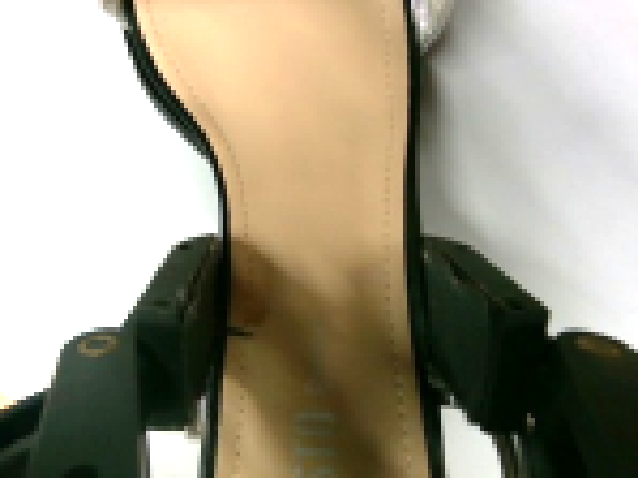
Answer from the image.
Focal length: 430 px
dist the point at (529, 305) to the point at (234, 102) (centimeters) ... 7
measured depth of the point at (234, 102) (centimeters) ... 10
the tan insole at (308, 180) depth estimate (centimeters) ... 9
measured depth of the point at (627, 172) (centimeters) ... 15
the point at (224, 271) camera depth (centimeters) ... 9
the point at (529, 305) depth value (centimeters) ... 7
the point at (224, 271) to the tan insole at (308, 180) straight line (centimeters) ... 3
